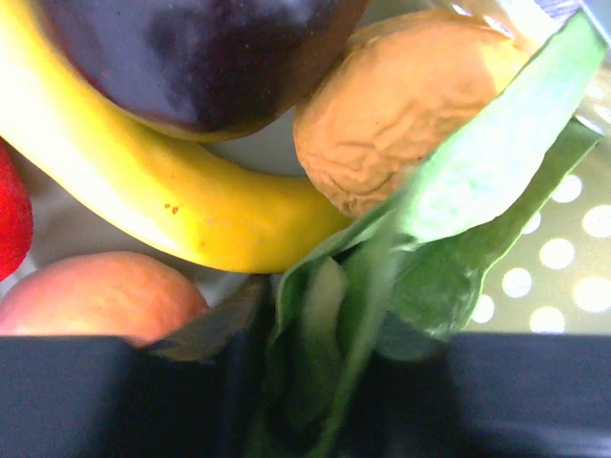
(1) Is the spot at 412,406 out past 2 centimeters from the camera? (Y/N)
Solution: Y
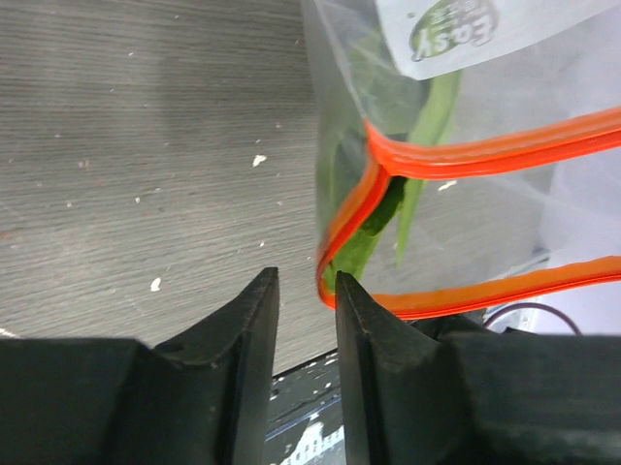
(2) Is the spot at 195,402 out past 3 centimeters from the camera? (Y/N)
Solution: Y
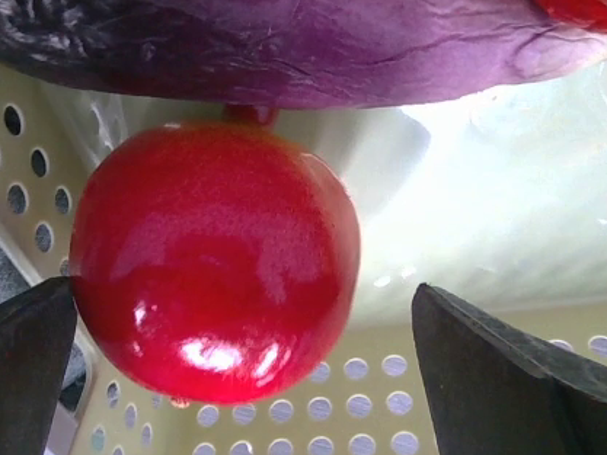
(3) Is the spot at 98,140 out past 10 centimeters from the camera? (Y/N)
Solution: Y
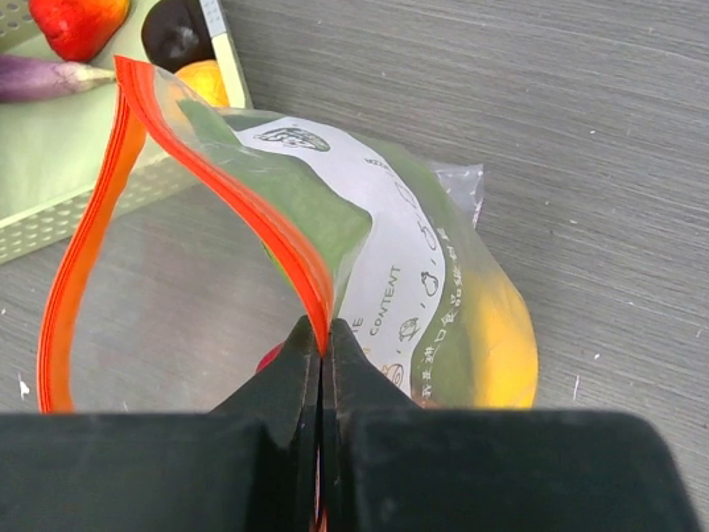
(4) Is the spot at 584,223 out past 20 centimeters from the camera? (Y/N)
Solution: Y
